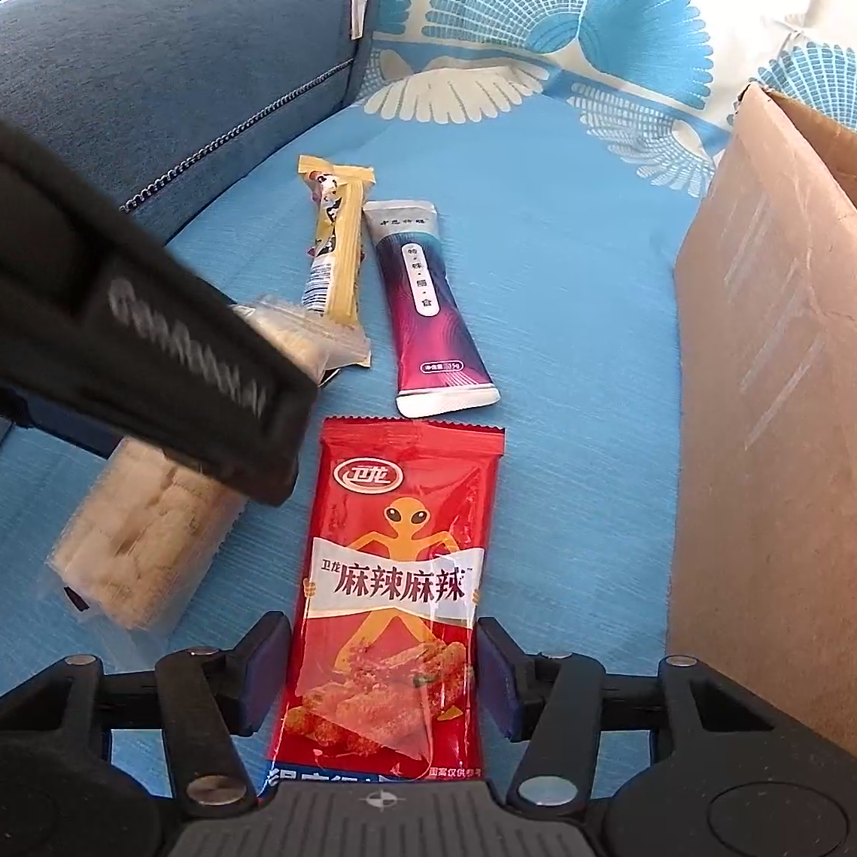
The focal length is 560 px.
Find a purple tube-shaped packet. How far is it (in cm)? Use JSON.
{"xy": [441, 369], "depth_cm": 21.6}
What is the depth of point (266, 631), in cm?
11.9
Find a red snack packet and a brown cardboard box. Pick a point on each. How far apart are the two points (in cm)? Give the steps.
Red snack packet: at (378, 695), depth ≈ 13.0 cm
Brown cardboard box: at (834, 549), depth ≈ 8.9 cm
Difference in the image plane ≈ 10.2 cm
Depth difference = 13.0 - 8.9 = 4.1 cm
Total distance = √(difference in the image plane² + depth difference²) = √(10.2² + 4.1²) = 11.0 cm
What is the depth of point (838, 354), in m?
0.099
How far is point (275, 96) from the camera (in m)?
0.324
